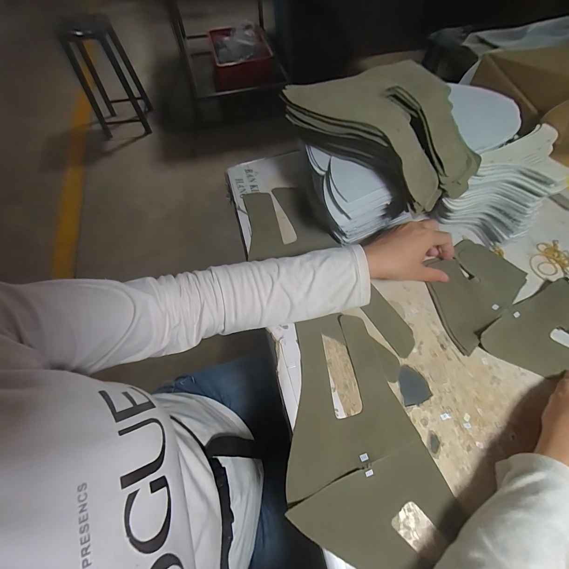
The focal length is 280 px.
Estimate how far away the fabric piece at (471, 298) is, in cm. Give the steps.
Endpoints: (524, 271), (458, 350)
Real size ≈ 13.4 cm
Size in the image = √((524 − 458)² + (350 − 271)²) = 103 px
Distance from the camera = focal length × real size ÷ size in the image = 280 × 13.4 ÷ 103 = 36.4 cm
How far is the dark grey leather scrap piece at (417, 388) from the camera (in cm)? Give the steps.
Endpoints: (406, 365), (418, 405)
Real size ≈ 4.8 cm
Size in the image = √((418 − 406)² + (405 − 365)²) = 42 px
Distance from the camera = focal length × real size ÷ size in the image = 280 × 4.8 ÷ 42 = 32.0 cm
